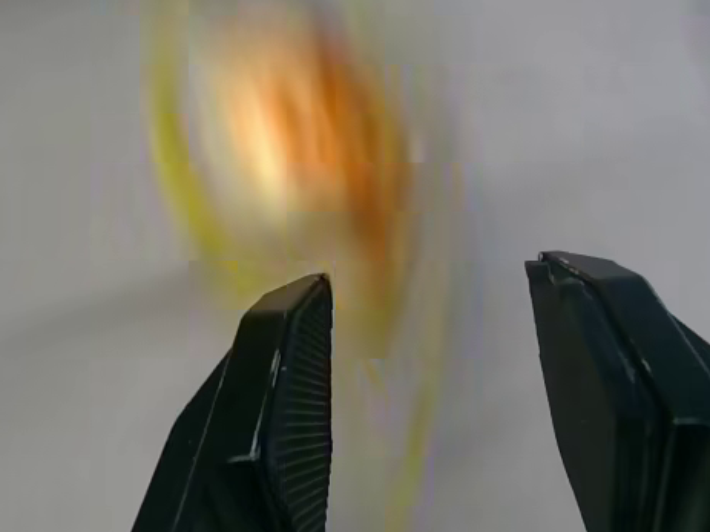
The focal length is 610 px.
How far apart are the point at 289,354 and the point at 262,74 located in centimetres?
17.4

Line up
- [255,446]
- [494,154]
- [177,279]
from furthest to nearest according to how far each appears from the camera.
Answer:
[494,154] > [177,279] > [255,446]

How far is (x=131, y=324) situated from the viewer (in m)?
0.180

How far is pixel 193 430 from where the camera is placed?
2.65 inches

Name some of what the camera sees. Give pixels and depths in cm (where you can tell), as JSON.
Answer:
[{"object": "snack", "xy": [301, 129], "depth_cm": 22.5}, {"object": "bag", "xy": [187, 175]}]

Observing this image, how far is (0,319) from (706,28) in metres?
0.398

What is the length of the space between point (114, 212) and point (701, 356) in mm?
169

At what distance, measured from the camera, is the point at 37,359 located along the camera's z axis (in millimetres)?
169

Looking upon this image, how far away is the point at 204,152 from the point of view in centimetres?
20.7

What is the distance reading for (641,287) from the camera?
7.3cm

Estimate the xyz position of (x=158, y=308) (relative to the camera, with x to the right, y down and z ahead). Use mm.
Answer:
(-59, 13, 185)

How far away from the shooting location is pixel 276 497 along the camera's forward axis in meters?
0.067

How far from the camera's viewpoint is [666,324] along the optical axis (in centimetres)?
6.8

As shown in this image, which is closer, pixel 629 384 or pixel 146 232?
pixel 629 384

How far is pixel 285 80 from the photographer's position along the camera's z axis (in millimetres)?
229

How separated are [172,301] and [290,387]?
12.3 cm

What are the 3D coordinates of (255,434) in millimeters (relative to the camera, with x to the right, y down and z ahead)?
(-10, 18, 65)

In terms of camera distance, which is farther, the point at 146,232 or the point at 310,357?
the point at 146,232
